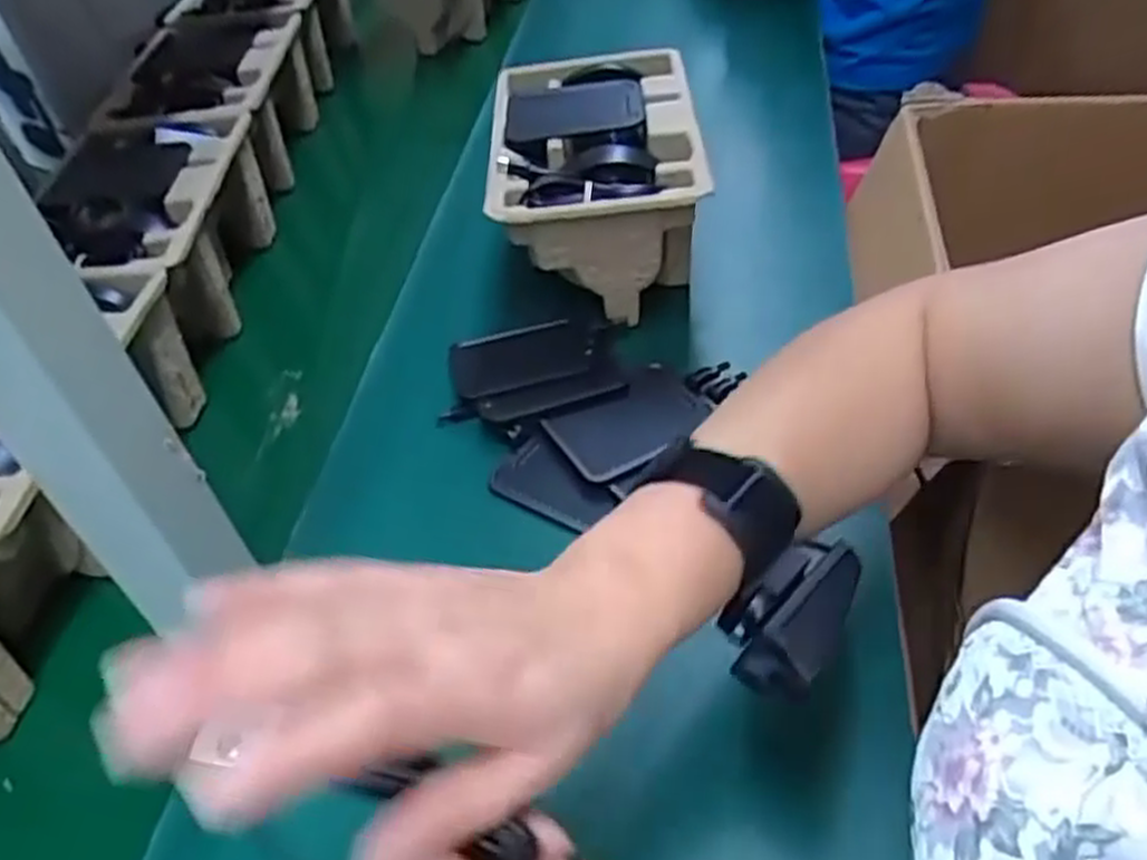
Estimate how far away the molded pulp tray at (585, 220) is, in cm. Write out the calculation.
Edge pixels: (630, 51), (628, 326)
True size ≈ 20.4 cm
Size in the image = √((630 - 628)² + (326 - 51)²) = 275 px
Focal length ≈ 890 px
Distance = focal length · true size / size in the image = 890 · 20.4 / 275 = 66.0 cm
